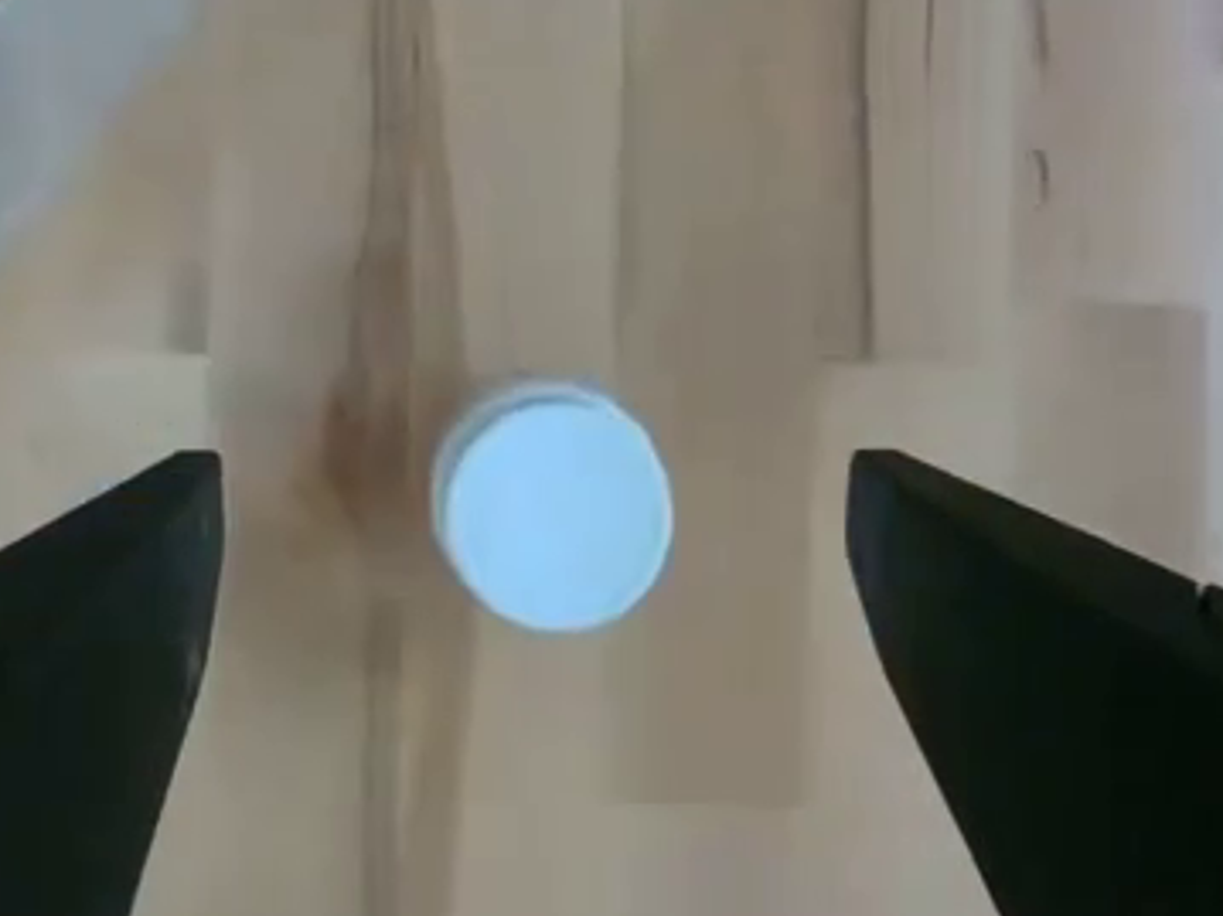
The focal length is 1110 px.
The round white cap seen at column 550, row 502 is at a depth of 17.0 cm.
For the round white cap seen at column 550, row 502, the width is 3.6 cm.
